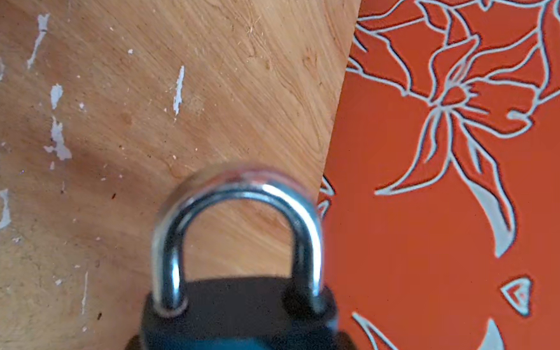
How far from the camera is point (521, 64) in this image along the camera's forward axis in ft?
2.152

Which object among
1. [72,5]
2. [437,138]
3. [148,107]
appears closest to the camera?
[72,5]

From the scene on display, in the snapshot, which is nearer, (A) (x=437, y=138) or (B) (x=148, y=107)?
(B) (x=148, y=107)

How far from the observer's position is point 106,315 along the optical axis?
0.233m

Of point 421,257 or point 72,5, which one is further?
point 421,257

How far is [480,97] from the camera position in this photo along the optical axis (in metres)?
0.660

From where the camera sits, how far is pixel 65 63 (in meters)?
0.173

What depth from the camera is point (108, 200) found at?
8.52 inches

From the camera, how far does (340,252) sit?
66.5cm

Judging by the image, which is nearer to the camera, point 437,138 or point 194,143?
point 194,143

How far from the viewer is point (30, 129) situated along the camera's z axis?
164 millimetres

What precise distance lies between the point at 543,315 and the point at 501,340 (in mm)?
57

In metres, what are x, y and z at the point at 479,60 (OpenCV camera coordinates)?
(0.301, -0.168, 0.675)

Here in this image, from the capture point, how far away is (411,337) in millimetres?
613

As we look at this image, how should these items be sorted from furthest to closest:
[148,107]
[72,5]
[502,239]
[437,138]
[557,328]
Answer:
1. [437,138]
2. [502,239]
3. [557,328]
4. [148,107]
5. [72,5]

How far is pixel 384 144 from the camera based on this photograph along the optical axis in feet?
2.245

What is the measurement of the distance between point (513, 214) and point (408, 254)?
142mm

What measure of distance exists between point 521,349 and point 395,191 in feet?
0.734

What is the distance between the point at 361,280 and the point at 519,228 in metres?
0.213

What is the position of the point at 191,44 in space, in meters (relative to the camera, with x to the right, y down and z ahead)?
(-0.056, -0.077, 0.258)

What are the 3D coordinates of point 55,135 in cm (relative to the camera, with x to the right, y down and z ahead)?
(-9.8, -1.6, 17.7)

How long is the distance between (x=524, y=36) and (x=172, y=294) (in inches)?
28.74

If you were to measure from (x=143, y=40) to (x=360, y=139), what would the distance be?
1.703 feet
